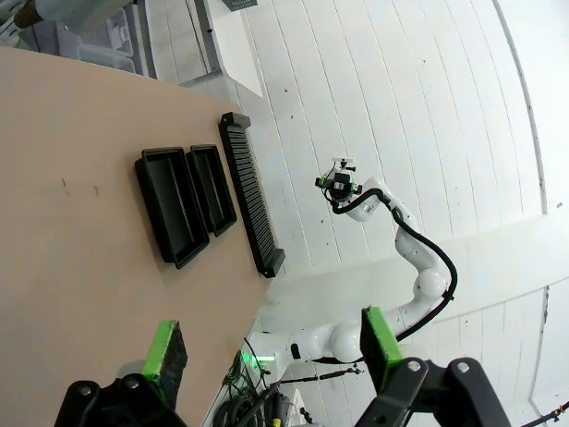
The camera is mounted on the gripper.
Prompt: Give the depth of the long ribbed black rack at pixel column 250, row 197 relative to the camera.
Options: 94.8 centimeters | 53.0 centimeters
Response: 94.8 centimeters

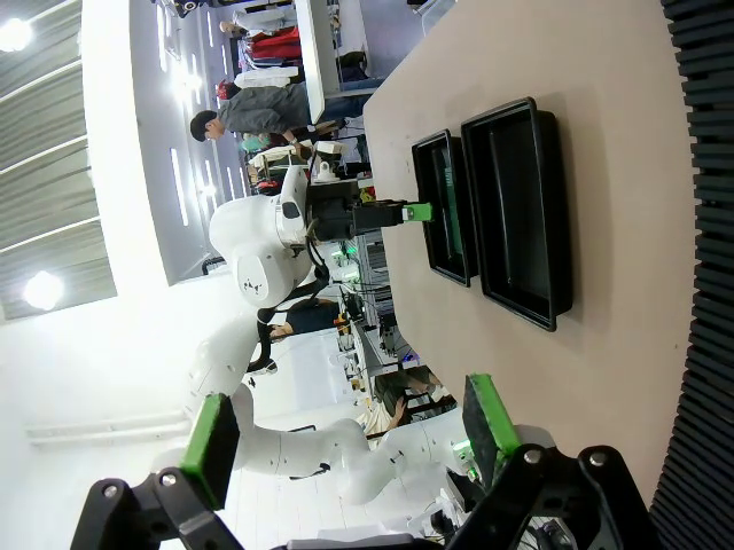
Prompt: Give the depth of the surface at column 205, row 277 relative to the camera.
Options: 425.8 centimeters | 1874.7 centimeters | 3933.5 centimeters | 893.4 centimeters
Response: 425.8 centimeters

